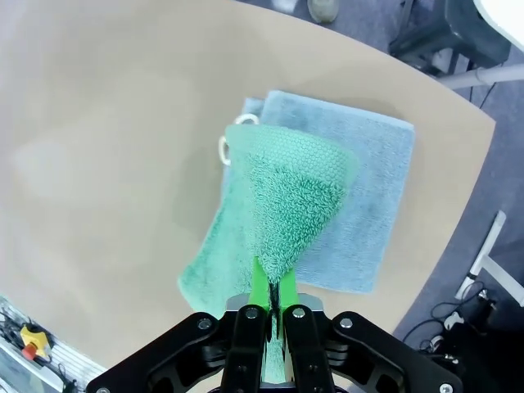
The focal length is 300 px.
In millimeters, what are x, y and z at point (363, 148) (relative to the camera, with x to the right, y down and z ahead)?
(98, -54, 278)

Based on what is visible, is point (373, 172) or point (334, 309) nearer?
point (373, 172)

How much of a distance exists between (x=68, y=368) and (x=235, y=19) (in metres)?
0.984

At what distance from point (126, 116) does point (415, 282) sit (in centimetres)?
40.4

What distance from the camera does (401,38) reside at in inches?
35.49

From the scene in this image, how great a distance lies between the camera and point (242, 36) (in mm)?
278

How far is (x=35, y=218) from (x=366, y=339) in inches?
18.83

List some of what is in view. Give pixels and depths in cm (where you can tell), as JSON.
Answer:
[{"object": "blue towel", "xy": [372, 184], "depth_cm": 28.3}, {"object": "green towel", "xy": [283, 193]}]

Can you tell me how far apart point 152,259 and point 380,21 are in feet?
3.955

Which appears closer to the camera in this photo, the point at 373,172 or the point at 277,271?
the point at 277,271

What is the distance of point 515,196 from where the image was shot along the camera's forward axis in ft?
3.679

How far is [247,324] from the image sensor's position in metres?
0.097

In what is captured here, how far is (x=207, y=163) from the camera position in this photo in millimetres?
316

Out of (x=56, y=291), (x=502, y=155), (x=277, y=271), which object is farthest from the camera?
(x=502, y=155)

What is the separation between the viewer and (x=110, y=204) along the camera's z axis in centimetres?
34.2

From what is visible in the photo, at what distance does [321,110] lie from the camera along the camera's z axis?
280mm

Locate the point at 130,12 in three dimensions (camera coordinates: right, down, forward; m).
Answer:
(-0.159, -0.227, 0.278)

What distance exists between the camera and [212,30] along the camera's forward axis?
0.916 ft
